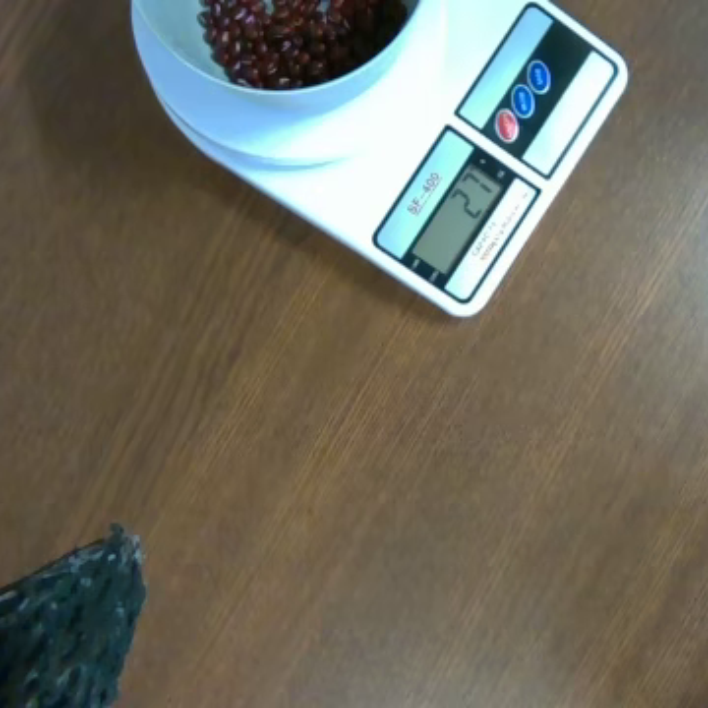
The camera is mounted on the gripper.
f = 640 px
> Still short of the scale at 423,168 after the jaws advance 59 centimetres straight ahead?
no
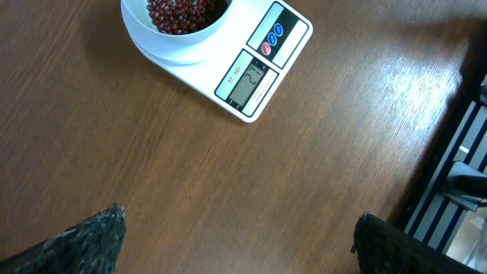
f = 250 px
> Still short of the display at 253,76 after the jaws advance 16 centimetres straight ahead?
yes
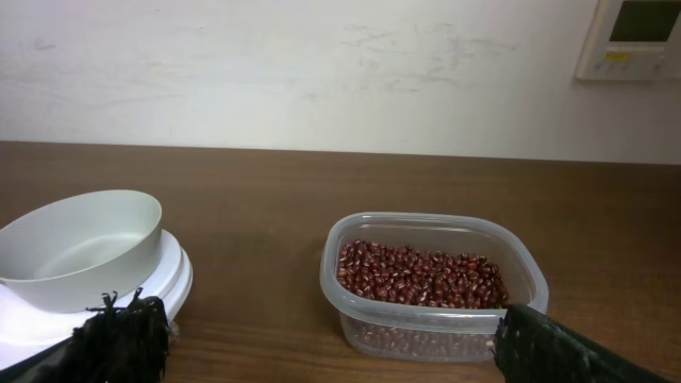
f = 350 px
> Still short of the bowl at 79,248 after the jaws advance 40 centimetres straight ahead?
no
